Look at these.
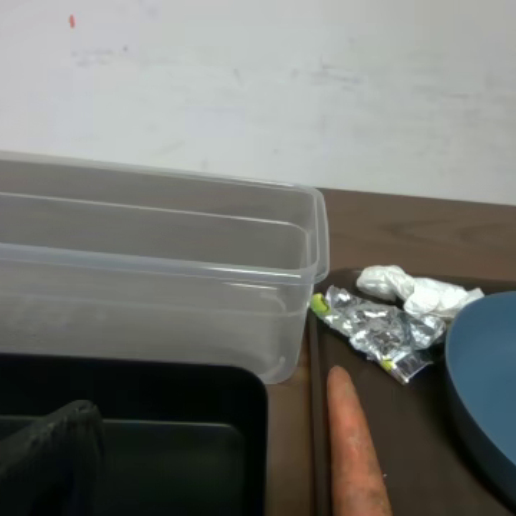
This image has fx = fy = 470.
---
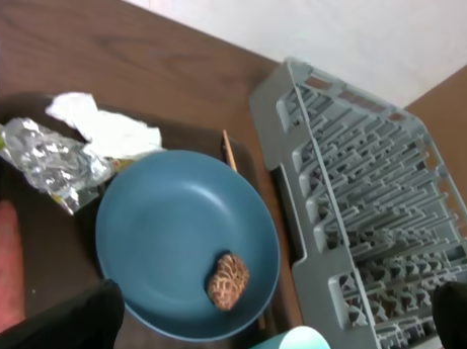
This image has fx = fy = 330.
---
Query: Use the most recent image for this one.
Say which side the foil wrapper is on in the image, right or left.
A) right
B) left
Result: B
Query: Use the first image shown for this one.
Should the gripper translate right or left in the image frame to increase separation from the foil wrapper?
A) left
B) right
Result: A
